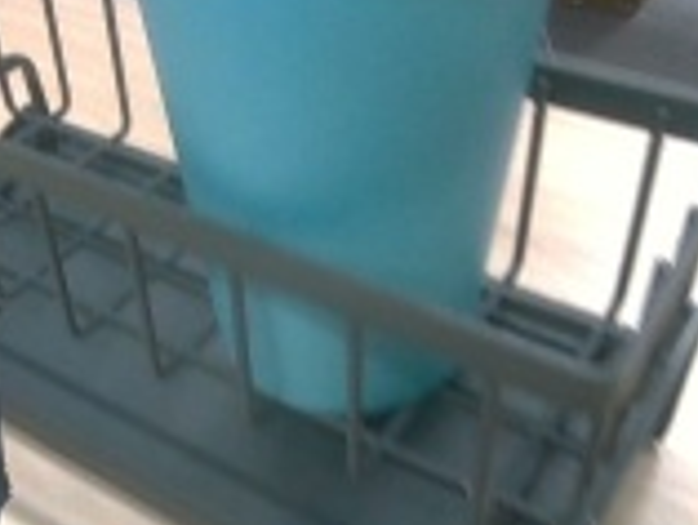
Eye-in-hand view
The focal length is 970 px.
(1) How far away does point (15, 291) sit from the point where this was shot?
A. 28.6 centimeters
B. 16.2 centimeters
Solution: A
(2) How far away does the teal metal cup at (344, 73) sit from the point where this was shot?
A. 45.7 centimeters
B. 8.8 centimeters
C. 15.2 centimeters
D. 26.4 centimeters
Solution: C
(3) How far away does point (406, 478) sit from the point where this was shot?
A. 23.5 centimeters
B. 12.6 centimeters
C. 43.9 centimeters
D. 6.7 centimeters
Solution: A
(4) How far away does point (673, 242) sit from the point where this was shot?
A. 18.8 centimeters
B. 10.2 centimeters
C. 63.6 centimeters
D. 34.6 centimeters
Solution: D
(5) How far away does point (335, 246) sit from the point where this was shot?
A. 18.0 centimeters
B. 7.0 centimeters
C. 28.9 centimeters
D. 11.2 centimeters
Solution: A
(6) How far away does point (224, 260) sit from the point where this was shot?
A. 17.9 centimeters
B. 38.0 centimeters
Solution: A
